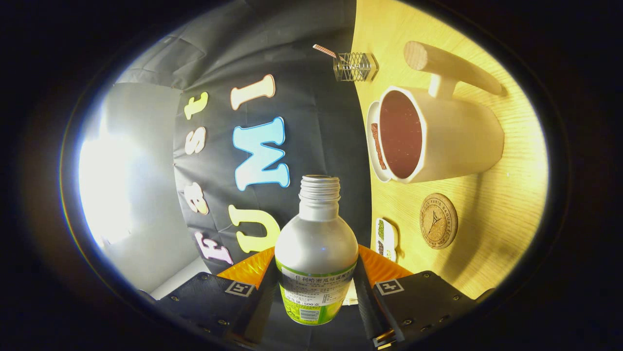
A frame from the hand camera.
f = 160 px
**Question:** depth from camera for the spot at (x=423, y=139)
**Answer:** 6.7 cm.

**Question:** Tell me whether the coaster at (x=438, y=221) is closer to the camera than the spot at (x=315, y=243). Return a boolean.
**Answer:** False

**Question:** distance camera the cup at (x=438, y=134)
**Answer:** 6.4 cm.

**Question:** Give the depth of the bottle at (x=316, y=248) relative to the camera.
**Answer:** 9.2 cm.

